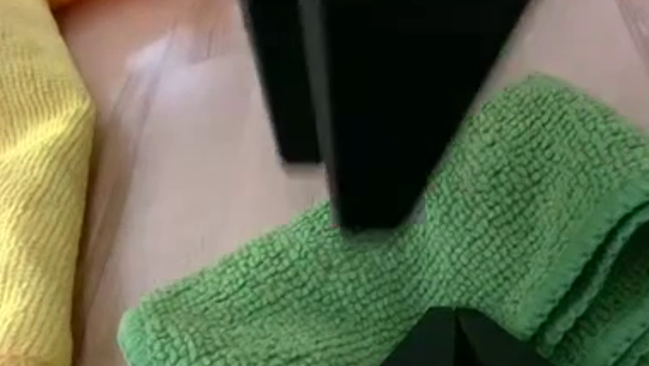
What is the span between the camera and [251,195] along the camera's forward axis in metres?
0.161

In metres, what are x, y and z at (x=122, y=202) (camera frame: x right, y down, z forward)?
(-0.061, 0.007, 0.180)

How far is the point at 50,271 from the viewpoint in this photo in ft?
0.500

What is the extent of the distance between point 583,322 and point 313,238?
57 millimetres

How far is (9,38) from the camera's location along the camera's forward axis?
0.687 ft

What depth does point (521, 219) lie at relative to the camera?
103 millimetres

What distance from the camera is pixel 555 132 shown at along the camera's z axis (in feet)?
0.339

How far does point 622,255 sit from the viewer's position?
9.6 centimetres

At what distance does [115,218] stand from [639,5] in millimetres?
165

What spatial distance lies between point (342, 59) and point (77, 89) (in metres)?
0.163

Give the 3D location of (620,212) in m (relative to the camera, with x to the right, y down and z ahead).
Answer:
(0.050, 0.005, 0.087)

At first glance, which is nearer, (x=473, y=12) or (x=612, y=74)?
(x=473, y=12)

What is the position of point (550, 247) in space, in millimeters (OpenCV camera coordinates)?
(42, 12, 97)

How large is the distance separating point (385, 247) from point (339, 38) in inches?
2.20

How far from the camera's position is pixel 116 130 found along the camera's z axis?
204 millimetres

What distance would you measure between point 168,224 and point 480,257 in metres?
0.097

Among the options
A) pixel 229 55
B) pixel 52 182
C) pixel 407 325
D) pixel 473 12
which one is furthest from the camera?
pixel 229 55

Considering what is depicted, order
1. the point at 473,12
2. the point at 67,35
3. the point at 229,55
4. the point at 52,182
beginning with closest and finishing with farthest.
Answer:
1. the point at 473,12
2. the point at 52,182
3. the point at 229,55
4. the point at 67,35

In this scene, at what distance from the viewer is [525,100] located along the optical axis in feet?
0.359

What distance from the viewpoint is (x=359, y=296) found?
0.112 m

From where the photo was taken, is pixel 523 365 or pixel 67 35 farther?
pixel 67 35

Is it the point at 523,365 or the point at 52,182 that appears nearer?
the point at 523,365
